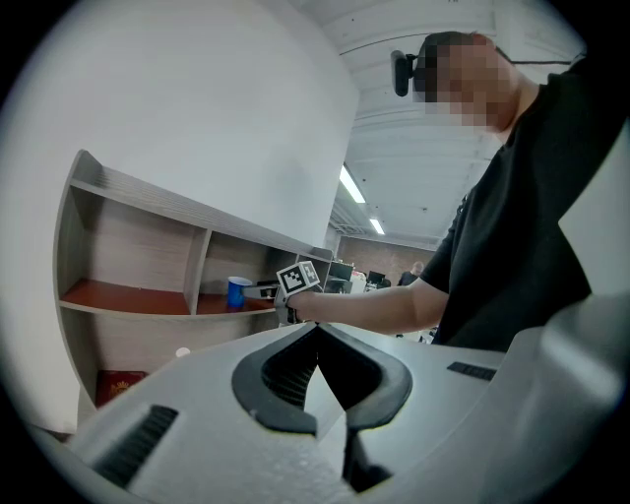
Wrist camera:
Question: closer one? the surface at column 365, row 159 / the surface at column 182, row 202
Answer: surface at column 182, row 202

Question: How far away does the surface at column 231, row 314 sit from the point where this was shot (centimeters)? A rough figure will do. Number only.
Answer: 36

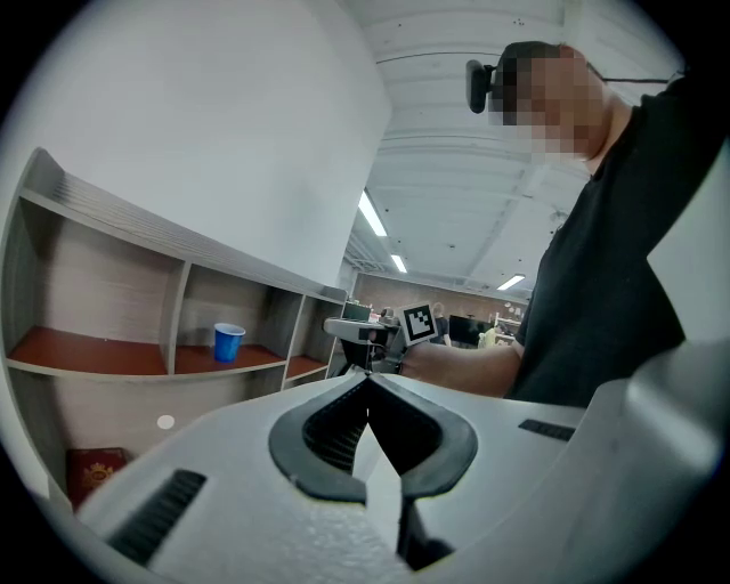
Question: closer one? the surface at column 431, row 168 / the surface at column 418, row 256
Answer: surface at column 431, row 168

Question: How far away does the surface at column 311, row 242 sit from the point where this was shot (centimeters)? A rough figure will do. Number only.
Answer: 66

